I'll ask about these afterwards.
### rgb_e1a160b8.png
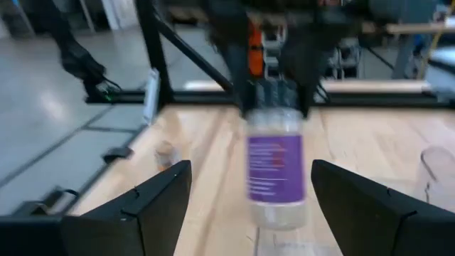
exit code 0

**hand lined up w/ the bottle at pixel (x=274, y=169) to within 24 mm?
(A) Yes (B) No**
(B)

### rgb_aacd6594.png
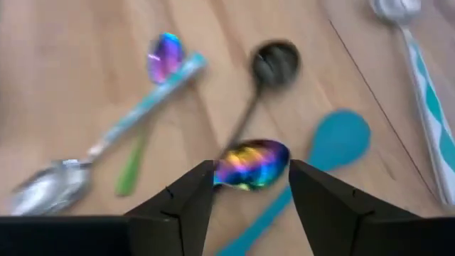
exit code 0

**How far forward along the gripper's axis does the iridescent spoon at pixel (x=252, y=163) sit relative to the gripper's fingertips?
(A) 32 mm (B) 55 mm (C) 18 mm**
(B)

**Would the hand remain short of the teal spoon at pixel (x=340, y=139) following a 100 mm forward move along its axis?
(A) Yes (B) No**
(B)

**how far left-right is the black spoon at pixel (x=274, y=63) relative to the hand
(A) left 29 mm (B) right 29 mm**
(B)

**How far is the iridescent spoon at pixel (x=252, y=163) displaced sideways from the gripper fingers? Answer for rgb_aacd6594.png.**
right 7 mm

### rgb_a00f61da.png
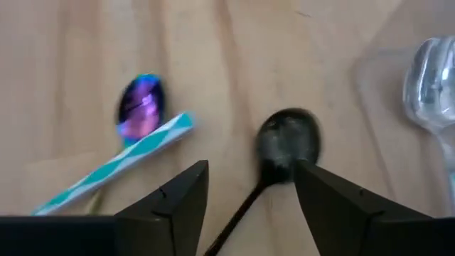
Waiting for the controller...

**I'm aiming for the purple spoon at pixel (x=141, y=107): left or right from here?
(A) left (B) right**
(A)

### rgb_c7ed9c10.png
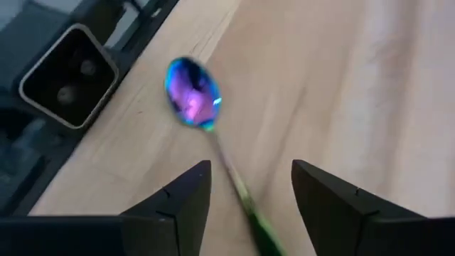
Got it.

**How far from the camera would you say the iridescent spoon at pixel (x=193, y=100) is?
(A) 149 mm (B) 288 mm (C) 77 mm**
(A)

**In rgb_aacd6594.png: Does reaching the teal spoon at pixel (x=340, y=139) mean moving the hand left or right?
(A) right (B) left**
(A)

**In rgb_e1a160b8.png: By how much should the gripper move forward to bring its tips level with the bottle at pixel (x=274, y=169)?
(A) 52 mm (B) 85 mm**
(A)

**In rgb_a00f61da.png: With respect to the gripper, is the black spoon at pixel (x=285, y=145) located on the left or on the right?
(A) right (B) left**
(A)

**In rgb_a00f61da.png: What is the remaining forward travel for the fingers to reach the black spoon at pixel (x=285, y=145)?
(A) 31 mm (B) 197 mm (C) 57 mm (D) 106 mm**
(A)

